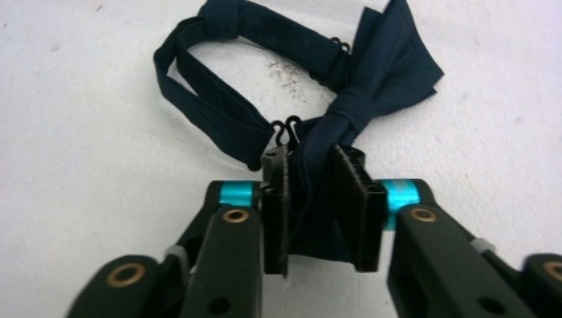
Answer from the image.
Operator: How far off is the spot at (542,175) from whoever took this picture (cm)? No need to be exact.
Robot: 13
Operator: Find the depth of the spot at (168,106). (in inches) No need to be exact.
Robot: 5
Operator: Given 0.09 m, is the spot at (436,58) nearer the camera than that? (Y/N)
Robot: N
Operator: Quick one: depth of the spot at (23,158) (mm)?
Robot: 116
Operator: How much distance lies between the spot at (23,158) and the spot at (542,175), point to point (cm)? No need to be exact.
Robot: 23
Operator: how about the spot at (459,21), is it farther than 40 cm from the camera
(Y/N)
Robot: N
